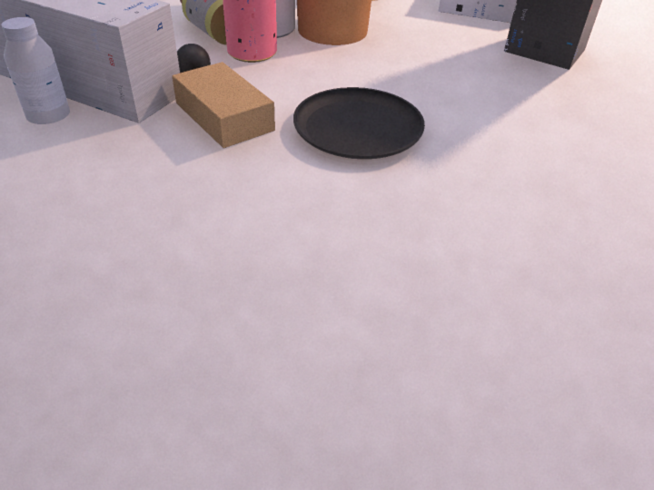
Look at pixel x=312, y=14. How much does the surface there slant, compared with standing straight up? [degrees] 2 degrees
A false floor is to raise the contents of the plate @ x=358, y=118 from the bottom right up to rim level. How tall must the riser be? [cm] 1.0 cm
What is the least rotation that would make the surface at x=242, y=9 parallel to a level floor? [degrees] 90 degrees
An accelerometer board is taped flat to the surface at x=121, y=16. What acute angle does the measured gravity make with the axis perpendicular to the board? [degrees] 0 degrees
